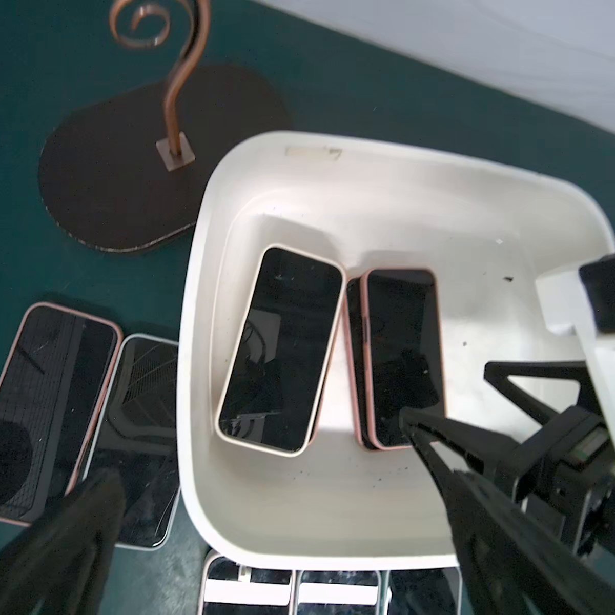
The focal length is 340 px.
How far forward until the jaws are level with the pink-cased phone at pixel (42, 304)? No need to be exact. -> That'd be 180 mm.
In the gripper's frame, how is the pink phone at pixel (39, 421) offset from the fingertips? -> Move 189 mm left, 112 mm down and 135 mm forward.
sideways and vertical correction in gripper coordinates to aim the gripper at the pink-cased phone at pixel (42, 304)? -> Move 193 mm left and 41 mm down.
